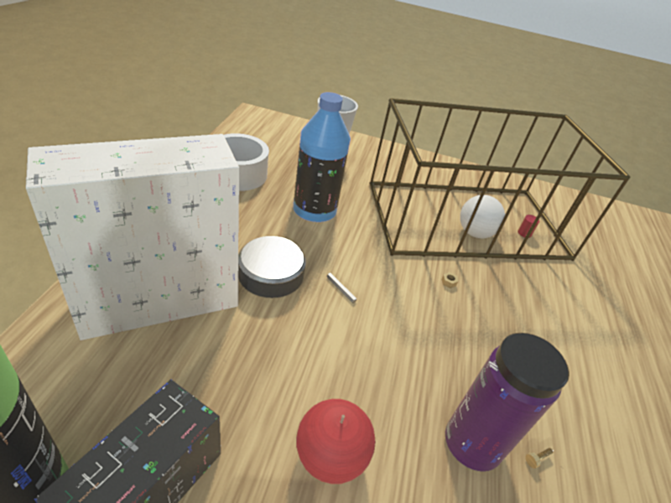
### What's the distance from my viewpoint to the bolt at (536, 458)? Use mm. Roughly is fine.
The camera sees the bolt at (536, 458) at a depth of 455 mm.

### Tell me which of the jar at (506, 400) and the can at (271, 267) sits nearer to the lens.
In the comparison between the jar at (506, 400) and the can at (271, 267), the closer to the camera is the jar.

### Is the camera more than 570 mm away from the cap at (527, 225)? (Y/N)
Y

